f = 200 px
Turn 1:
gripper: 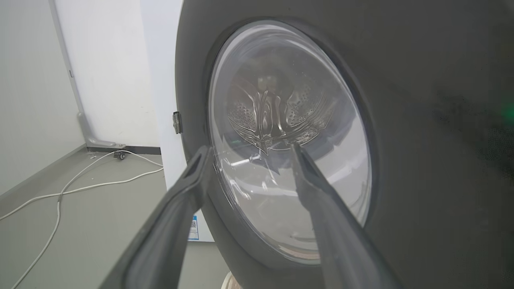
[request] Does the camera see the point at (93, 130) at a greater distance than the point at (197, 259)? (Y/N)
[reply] Y
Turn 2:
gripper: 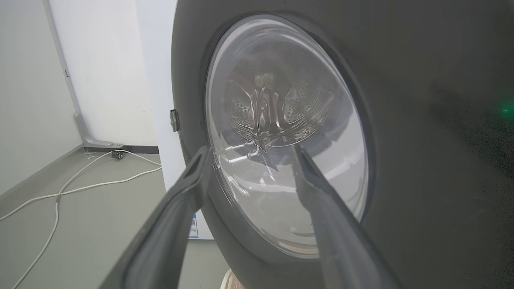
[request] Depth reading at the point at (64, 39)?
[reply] 34.9 inches
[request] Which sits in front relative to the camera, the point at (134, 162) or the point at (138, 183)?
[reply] The point at (138, 183)
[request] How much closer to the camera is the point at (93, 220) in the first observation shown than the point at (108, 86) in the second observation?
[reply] 10.0 inches
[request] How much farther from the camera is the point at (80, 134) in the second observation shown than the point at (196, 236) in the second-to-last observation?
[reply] 17.9 inches
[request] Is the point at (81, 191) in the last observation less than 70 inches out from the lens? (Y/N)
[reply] Y
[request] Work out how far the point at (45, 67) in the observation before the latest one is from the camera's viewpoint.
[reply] 33.2 inches
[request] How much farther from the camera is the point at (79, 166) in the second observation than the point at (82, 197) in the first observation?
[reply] 7.9 inches
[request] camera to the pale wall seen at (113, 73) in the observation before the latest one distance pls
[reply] 38.0 inches
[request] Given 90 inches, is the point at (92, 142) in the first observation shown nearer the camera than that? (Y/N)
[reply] Y
